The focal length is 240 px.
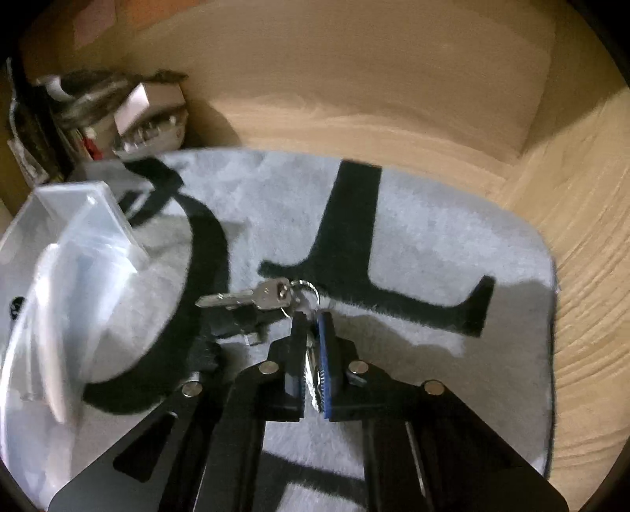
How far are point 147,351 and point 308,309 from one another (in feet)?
0.36

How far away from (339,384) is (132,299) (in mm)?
159

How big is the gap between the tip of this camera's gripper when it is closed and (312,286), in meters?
0.03

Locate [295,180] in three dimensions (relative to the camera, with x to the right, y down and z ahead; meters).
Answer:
(-0.012, -0.075, 0.214)

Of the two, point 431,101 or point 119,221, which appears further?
point 431,101

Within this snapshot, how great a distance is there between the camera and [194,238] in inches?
6.99

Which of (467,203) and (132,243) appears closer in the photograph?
(132,243)

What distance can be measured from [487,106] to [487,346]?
0.24 metres

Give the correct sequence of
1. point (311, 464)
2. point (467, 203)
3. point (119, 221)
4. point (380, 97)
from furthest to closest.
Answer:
point (380, 97), point (467, 203), point (119, 221), point (311, 464)

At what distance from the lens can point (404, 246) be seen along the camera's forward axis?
0.17 m

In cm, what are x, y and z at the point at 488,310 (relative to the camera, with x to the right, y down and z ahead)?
(13.2, 3.6, 14.1)

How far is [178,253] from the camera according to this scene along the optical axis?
170 mm

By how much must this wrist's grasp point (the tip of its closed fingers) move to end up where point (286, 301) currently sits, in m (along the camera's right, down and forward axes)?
(-0.014, -0.013, 0.012)

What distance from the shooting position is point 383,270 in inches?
6.43

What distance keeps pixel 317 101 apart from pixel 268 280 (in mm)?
212

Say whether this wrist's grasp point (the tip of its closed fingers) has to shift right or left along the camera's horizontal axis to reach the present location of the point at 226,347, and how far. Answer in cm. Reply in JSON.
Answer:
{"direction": "left", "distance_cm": 4.9}

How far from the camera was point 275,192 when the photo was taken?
206 mm

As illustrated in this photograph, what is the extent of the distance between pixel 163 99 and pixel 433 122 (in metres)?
0.32

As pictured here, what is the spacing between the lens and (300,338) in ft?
0.32

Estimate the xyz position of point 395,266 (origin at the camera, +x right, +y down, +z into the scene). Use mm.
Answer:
(62, 3, 165)

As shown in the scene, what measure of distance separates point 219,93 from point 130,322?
0.28m

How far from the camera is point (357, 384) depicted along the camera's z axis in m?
0.07

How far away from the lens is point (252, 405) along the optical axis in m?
0.06

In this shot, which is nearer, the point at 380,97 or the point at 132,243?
the point at 132,243

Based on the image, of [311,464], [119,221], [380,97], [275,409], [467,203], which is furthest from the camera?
[380,97]

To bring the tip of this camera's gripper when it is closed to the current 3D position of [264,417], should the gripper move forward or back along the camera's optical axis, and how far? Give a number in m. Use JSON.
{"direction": "back", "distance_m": 0.065}

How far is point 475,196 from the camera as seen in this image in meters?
0.19
